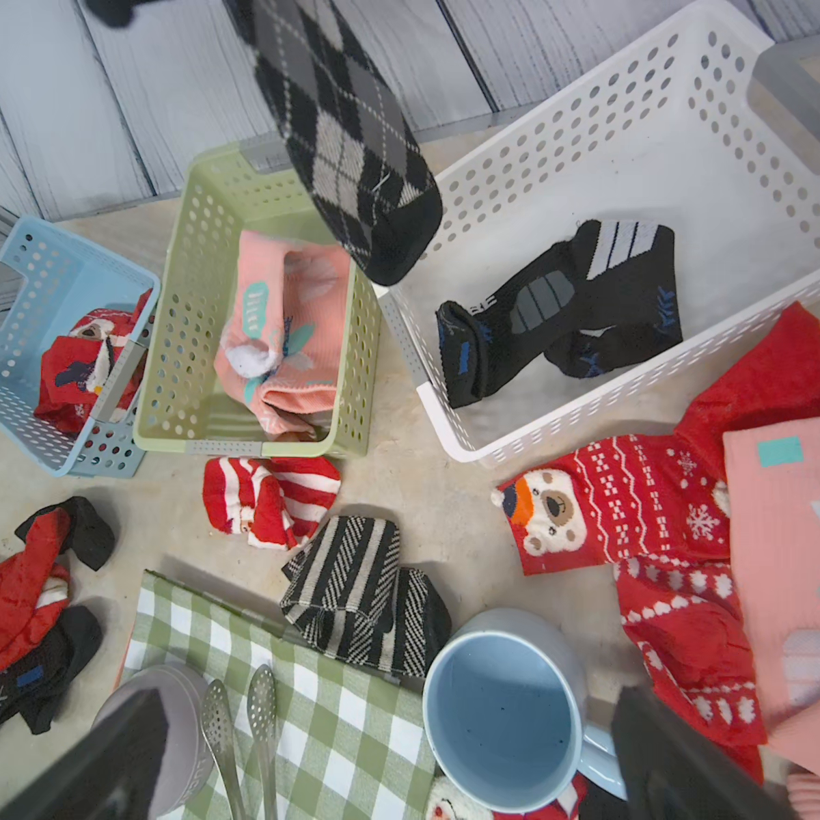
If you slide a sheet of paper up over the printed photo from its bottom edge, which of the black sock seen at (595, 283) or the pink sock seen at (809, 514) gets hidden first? The pink sock.
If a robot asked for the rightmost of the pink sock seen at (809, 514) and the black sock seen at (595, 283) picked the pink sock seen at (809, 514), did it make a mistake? No.
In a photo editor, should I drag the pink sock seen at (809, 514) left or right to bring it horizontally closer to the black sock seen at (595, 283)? Left.
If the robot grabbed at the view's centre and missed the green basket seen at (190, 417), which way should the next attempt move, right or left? Left.
